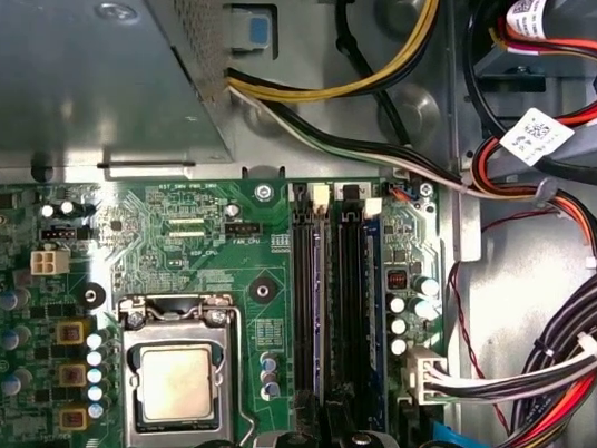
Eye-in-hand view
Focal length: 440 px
Tell me the distance from the camera to the spot at column 242, row 175. (in meters) 0.206 meters, roughly.
the silver processor socket at column 175, row 381 or the grey power supply at column 49, row 64 nearer to camera The grey power supply is nearer the lens.
Where along the depth axis is the spot at column 84, row 29, counting from the camera, in meters? The spot at column 84, row 29 sits about 0.073 meters away.
At what distance from the camera does the spot at column 133, row 272 appear, in meters? I'd say 0.192 meters.
Find the depth of the spot at column 580, row 313. (in meters) Roughly 0.152 meters from the viewpoint.
What is the depth value of the spot at column 448, row 164, in meters? It's about 0.210 meters away.
Estimate depth: the spot at column 195, row 359. (in meters) About 0.186 meters.
